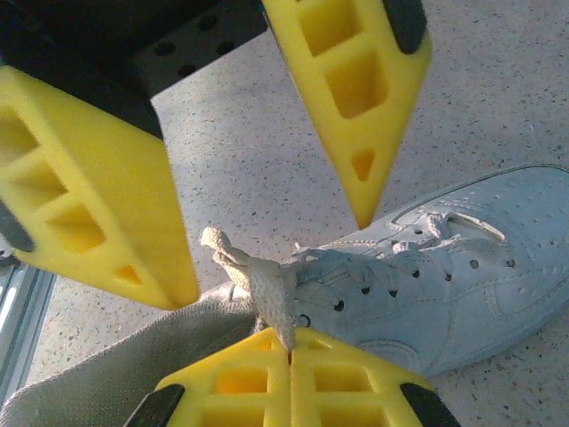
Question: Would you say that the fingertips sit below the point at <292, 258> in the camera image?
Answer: yes

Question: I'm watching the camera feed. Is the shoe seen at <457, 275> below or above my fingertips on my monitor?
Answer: above

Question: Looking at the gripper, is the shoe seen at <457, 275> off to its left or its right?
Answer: right

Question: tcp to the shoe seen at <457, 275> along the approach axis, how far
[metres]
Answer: 0.050

